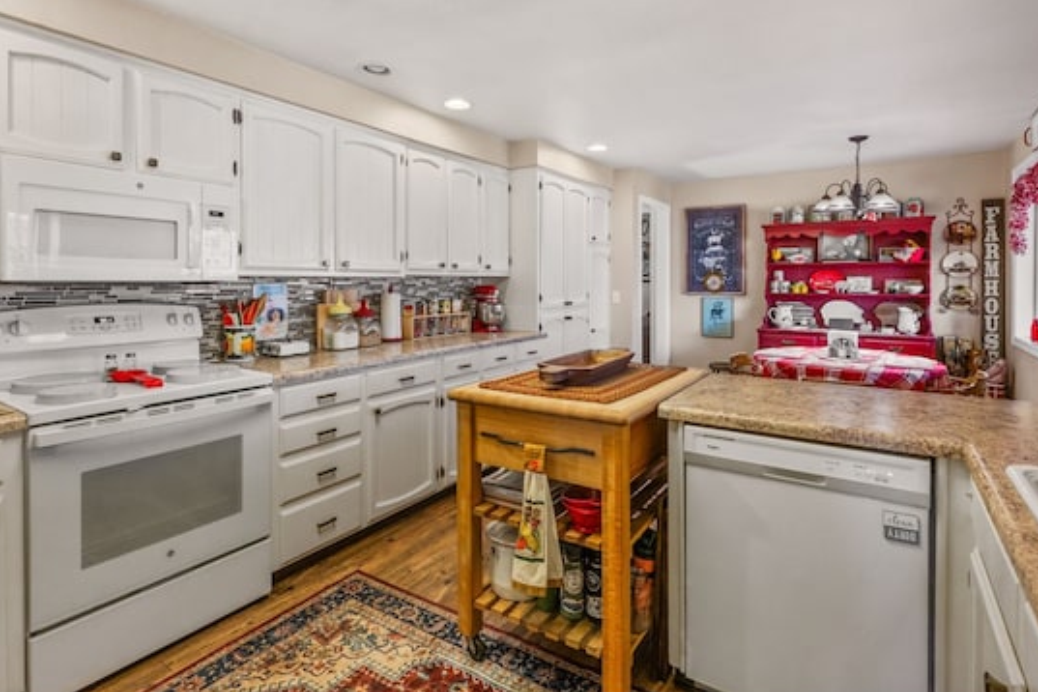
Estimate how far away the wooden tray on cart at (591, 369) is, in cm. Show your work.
Opposite edges: (539, 376), (633, 357)
True size ~ 33.4 cm
Size in pixels = sqrt((633 - 539)**2 + (376 - 357)**2) = 96 px
Focal length ~ 560 px
Depth = focal length * true size / size in pixels = 560 * 33.4 / 96 = 194.8 cm
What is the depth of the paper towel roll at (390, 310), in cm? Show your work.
Opposite edges: (391, 286), (391, 341)
True size ~ 34.8 cm
Size in pixels = 341 - 286 = 55 px
Depth = focal length * true size / size in pixels = 560 * 34.8 / 55 = 354.3 cm
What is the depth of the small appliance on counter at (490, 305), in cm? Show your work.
Opposite edges: (487, 284), (487, 332)
True size ~ 36.4 cm
Size in pixels = 332 - 284 = 48 px
Depth = focal length * true size / size in pixels = 560 * 36.4 / 48 = 424.7 cm
